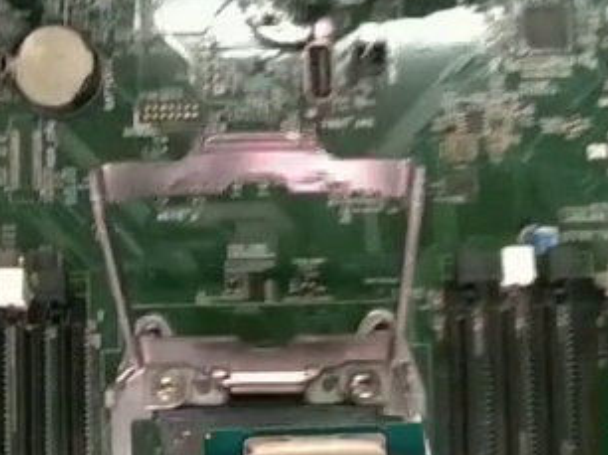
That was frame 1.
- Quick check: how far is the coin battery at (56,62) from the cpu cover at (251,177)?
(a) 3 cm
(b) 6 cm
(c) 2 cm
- b
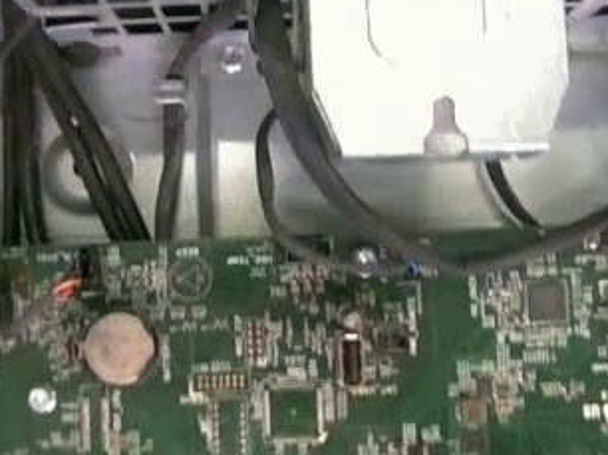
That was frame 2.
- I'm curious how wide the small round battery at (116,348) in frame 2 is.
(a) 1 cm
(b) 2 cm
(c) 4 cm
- b
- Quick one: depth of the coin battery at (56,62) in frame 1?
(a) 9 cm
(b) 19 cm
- b
